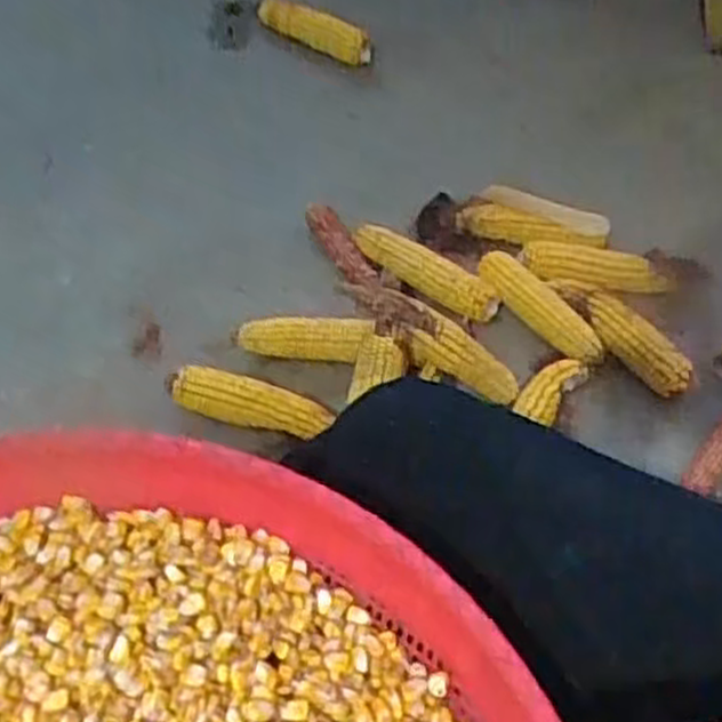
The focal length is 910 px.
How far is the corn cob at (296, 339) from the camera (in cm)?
100.5
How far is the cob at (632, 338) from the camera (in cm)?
100.8
